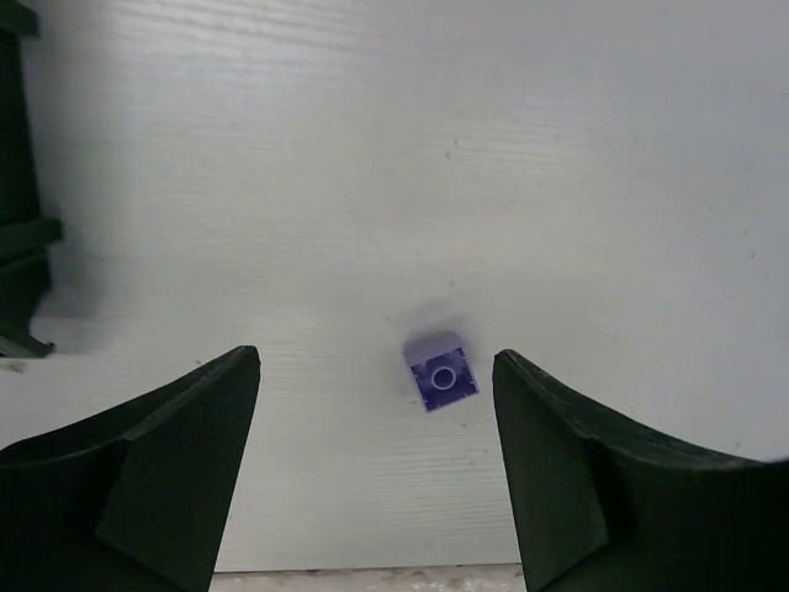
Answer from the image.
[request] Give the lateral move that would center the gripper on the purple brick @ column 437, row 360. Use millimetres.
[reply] right 31
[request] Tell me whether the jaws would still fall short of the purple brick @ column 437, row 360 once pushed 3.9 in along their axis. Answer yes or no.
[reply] No.
